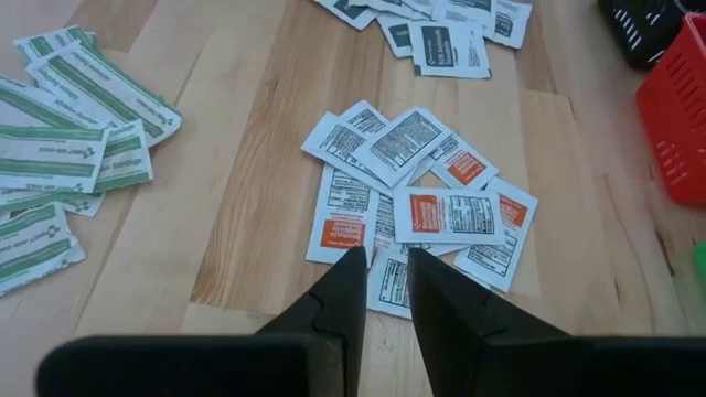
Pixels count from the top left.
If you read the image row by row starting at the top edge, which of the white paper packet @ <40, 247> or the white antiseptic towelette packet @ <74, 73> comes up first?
the white antiseptic towelette packet
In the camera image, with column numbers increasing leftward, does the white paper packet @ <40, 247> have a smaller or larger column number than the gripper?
larger
